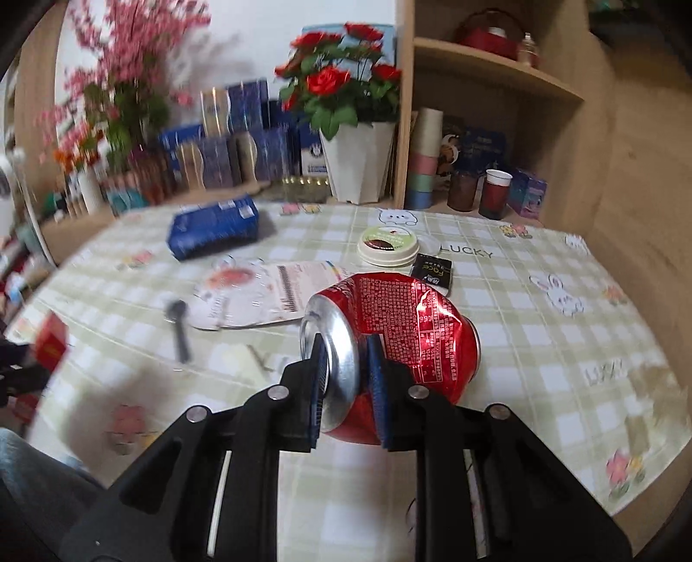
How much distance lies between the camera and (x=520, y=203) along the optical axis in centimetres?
59.2

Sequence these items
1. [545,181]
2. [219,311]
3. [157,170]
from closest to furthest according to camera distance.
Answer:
1. [219,311]
2. [545,181]
3. [157,170]

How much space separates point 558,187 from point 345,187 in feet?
1.795

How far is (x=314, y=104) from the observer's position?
43.4cm

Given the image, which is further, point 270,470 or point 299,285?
point 299,285

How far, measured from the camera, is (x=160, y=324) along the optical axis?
257 millimetres

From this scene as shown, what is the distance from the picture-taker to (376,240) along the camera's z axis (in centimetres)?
36.7

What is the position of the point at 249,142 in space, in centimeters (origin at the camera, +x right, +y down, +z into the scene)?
(-29.1, -40.6, 69.1)

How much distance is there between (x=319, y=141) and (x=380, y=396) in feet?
2.610

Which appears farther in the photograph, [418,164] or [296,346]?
[418,164]

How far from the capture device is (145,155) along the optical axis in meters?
0.747

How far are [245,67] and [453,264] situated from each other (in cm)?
93.0

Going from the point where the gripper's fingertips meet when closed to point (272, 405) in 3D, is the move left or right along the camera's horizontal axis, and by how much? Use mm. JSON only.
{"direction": "left", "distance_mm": 23}

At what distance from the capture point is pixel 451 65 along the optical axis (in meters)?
0.441

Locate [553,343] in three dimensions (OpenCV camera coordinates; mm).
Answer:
(243, 77, 235)

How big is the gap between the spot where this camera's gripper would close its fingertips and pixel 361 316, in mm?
19

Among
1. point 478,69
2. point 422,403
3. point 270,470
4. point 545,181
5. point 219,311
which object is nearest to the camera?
point 270,470

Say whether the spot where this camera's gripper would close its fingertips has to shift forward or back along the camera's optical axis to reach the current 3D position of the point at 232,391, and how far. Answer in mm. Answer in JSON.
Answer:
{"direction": "forward", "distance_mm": 71}

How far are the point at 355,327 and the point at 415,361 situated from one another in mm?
42

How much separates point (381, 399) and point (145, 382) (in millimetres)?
247

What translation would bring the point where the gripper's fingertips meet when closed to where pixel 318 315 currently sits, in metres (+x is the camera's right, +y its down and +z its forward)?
(-0.015, -0.018, 0.001)

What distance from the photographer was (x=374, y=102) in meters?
0.446

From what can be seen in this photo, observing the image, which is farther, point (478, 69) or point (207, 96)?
point (207, 96)

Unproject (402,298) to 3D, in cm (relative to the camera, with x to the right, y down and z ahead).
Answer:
(3.2, 1.2, 15.1)

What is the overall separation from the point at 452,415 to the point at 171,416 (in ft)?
0.743

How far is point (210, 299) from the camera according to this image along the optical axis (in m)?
0.288

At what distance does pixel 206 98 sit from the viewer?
1.930 feet
